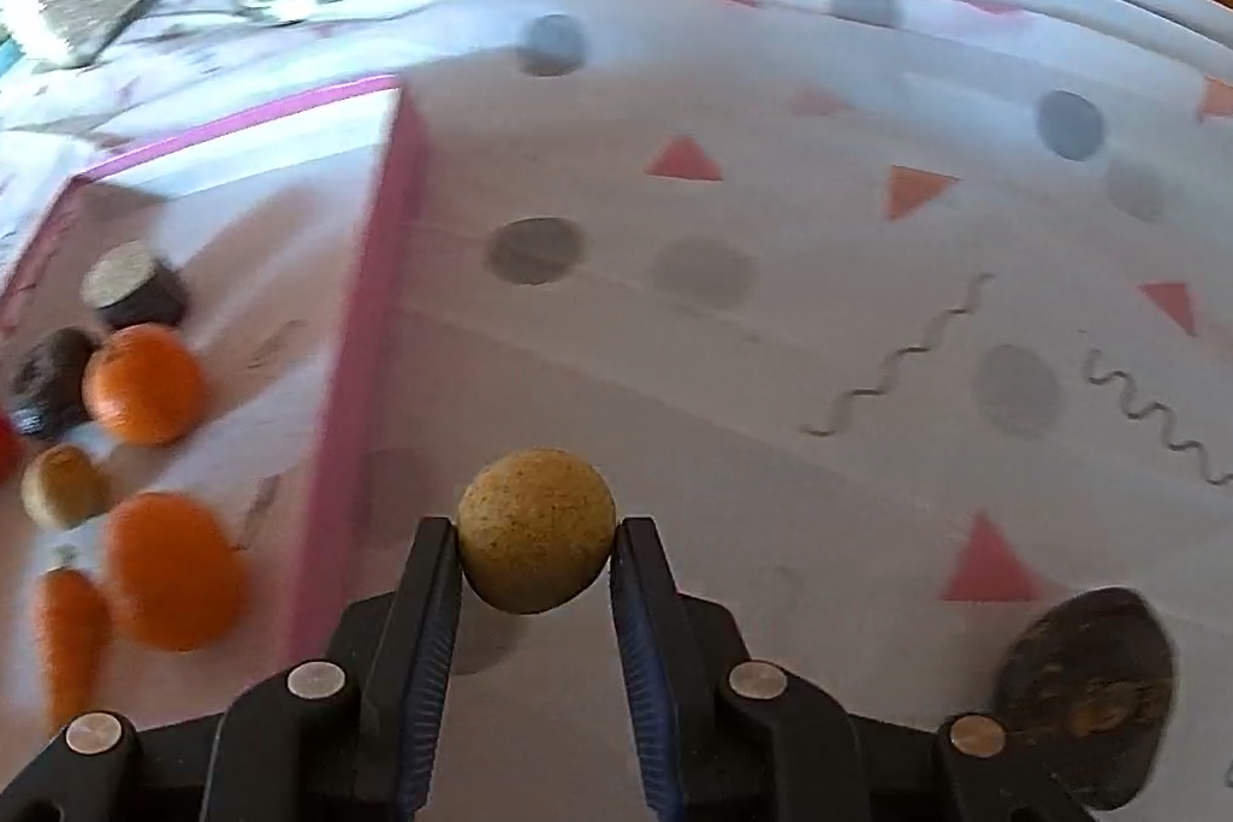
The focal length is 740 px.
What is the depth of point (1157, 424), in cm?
15.7
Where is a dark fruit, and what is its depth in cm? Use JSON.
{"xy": [1086, 692], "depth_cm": 10.6}
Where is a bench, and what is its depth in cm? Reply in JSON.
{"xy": [911, 285], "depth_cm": 20.5}
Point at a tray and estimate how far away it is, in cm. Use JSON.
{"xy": [357, 344], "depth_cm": 20.3}
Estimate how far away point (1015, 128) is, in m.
0.229
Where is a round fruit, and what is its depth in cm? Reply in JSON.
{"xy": [537, 530], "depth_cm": 10.9}
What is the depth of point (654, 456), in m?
0.188
